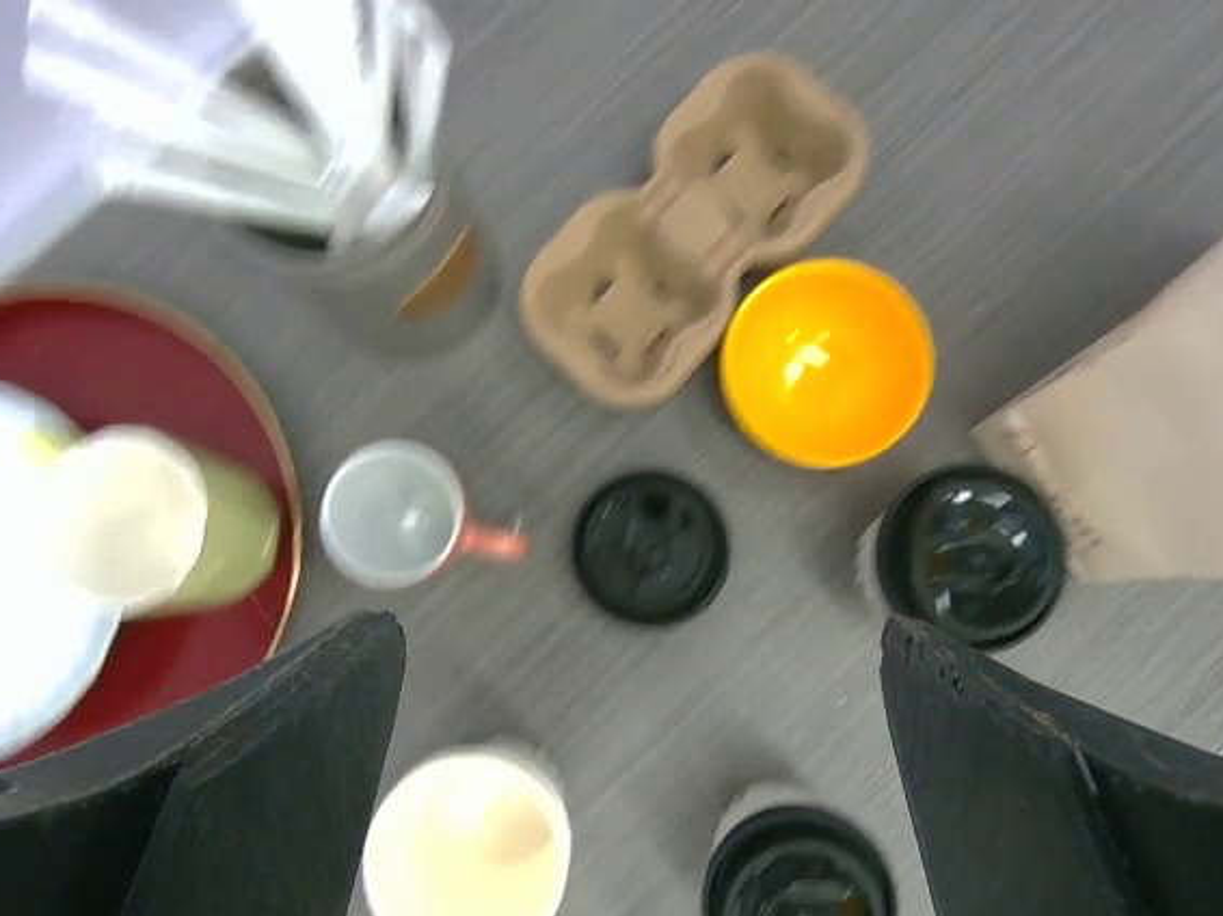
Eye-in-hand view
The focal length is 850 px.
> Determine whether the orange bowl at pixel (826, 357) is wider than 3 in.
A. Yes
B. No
A
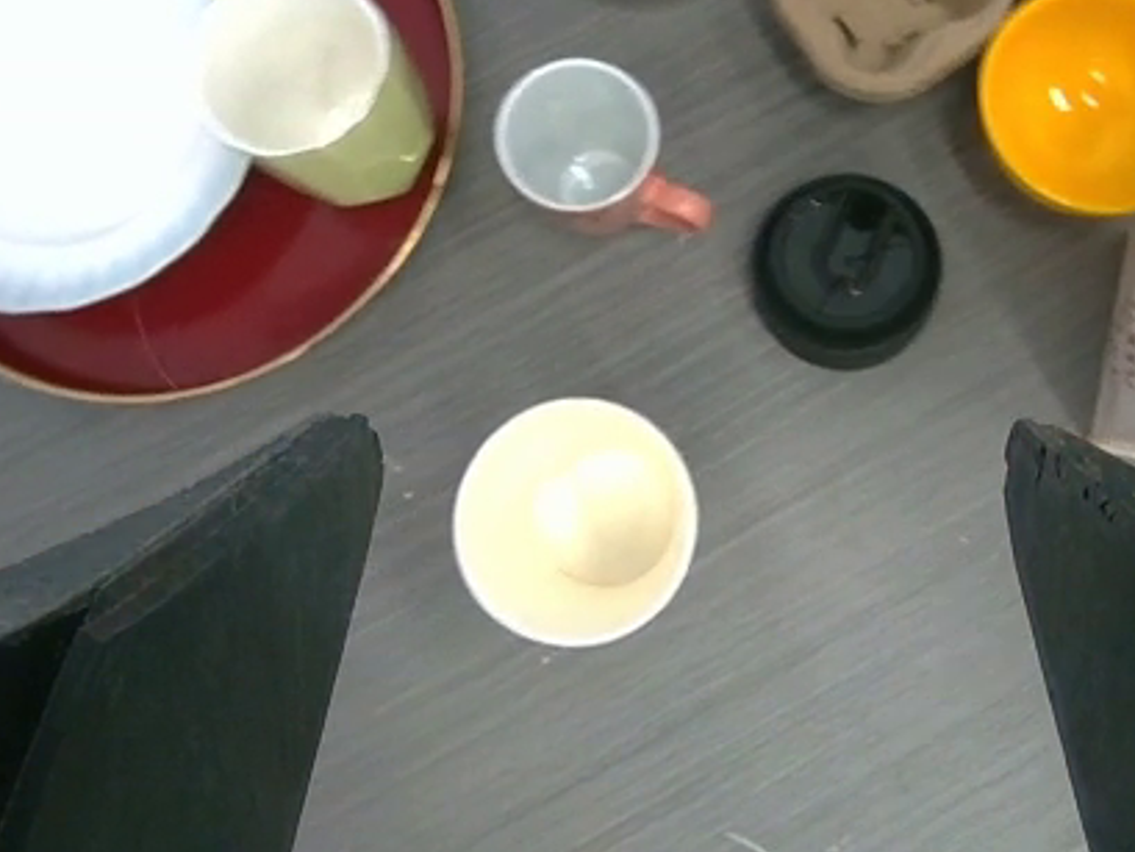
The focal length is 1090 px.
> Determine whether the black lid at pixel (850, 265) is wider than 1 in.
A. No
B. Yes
B
